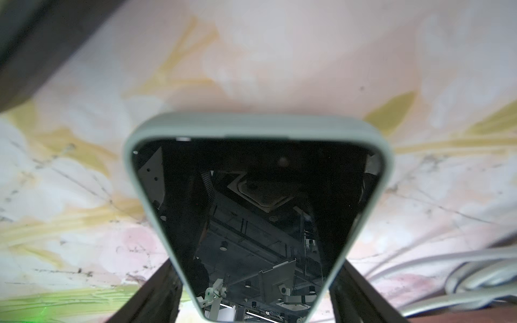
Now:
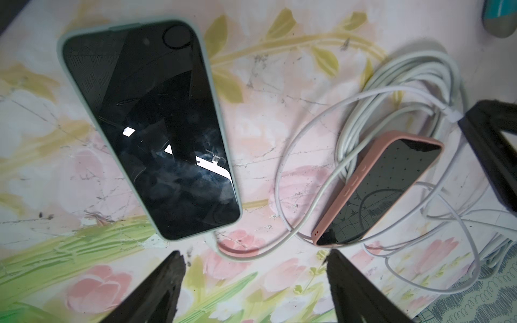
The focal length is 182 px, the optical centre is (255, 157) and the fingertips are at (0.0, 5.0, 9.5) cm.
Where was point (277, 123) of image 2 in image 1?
[402, 233]
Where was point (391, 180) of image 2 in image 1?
out of view
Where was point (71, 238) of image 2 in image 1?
[109, 289]
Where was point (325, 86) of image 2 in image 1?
[508, 202]
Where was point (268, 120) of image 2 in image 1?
[392, 228]
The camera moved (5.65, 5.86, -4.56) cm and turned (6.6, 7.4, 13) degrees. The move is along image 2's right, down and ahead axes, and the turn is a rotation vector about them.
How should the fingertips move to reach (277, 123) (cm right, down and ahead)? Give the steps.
In image 1: (402, 233)
Lens distortion: small
Without the rotation = (402, 233) rotated by (-6.6, -7.4, -13) degrees = (386, 219)
Disparity in x = 386 − 277 = 109 px
Pixels from centre = 386 − 255 = 131 px
Depth = (focal length × move right − pixels from centre × move ahead) / disparity = (182 × 5.65 − 131 × (-4.56)) / 109 = (1028.3 − (-597.36)) / 109 = 1625.66 / 109 = 14.9 cm
Right of the camera ≈ 1.9 cm
Down from the camera ≈ -2.6 cm
From the fingertips = (right, down, depth) − fingertips = (1.9, -2.6, 14.9) − (0.0, 5.0, 9.5) = (1.9, -7.6, 5.4) cm
Would the fingertips close on that exact spot? no
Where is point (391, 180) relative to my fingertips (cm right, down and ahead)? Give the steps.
In image 1: out of view, so can't triangulate
Depth by eye ≈ 17.4 cm
Right of the camera = (x − centre x) × depth / focal length = (391 − 255) × 17.4 / 182 = 13.0 cm
Down from the camera = (y − centre y) × depth / focal length = (180 − 157) × 17.4 / 182 = 2.2 cm
From the fingertips = (right, down, depth) − fingertips = (13.0, 2.2, 17.4) − (0.0, 5.0, 9.5) = (13.0, -2.8, 7.9) cm
Would the fingertips close on that exact spot? no
